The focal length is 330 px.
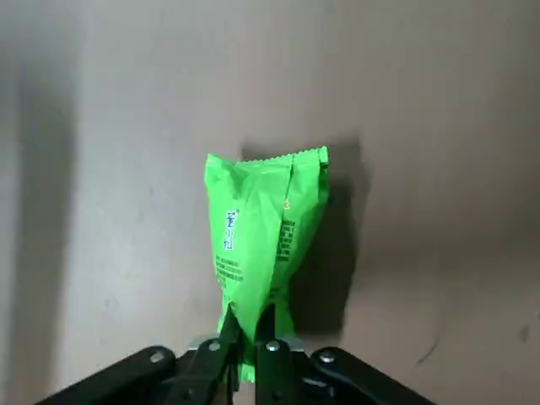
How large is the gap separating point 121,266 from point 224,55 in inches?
5.51

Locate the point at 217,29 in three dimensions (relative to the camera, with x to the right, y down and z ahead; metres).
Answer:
(-0.028, -0.092, 0.170)

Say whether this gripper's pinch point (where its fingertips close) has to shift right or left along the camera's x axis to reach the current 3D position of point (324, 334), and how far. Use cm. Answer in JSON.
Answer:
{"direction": "right", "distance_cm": 3.9}

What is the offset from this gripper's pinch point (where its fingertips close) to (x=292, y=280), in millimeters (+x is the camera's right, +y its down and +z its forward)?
(20, -12, 28)

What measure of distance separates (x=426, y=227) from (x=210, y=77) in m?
0.138

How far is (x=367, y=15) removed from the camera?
0.156 meters

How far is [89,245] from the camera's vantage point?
0.205 meters

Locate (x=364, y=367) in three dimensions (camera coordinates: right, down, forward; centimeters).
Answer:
(2.8, 4.9, 9.7)

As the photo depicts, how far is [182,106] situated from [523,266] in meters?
0.194

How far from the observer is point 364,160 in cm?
16.7

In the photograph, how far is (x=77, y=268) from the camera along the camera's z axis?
0.687ft

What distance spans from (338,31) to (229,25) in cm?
5.6

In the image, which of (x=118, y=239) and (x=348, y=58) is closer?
(x=348, y=58)

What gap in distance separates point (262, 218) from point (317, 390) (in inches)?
2.42

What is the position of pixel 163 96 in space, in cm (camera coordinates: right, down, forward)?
(-6.0, -6.0, 18.1)

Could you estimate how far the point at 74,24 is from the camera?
0.605 ft

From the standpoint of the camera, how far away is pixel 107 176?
0.640 feet

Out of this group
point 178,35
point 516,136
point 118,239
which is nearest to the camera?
point 516,136

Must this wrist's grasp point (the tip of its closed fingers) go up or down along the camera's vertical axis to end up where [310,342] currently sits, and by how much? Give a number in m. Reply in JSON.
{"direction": "down", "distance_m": 0.025}

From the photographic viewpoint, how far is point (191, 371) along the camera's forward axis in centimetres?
9.1

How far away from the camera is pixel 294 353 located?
11.4 centimetres

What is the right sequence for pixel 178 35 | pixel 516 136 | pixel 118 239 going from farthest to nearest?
pixel 118 239 → pixel 178 35 → pixel 516 136

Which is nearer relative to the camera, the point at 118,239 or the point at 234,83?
the point at 234,83

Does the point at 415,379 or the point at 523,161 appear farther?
the point at 415,379

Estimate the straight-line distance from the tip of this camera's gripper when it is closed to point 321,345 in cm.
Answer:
5.5

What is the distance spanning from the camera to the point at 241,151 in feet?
0.583

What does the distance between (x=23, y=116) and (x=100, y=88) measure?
2.26 inches
